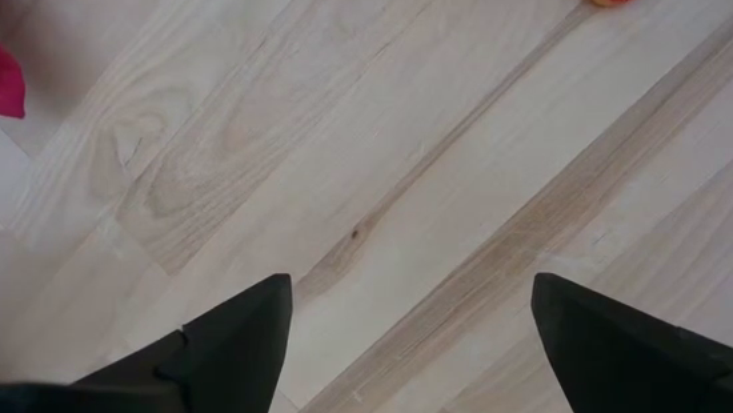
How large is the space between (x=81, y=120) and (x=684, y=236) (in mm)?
291

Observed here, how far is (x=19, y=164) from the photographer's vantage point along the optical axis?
0.23m

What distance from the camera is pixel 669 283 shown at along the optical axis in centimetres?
18.8

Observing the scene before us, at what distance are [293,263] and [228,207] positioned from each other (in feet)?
0.14

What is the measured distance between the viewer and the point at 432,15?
0.19 metres

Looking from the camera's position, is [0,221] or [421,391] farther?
[0,221]

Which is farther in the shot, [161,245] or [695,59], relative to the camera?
[161,245]

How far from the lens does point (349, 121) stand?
0.20 metres

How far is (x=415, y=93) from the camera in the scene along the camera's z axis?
196 millimetres

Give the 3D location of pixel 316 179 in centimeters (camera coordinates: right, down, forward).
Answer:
(-2.3, -1.3, 20.6)

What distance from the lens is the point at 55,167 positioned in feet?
0.73

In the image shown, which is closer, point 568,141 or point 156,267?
point 568,141

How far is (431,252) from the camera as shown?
7.93 inches

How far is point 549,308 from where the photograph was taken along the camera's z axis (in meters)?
0.10

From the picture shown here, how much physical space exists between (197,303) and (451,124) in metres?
0.15

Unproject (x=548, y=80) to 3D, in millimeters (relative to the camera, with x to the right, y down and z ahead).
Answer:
(80, -55, 188)

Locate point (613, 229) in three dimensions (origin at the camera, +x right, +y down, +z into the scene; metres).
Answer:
(0.111, 0.011, 0.190)

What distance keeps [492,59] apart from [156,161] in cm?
16.7

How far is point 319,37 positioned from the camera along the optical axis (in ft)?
0.66

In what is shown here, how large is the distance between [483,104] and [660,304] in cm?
12.1

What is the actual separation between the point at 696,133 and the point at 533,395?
0.453 ft
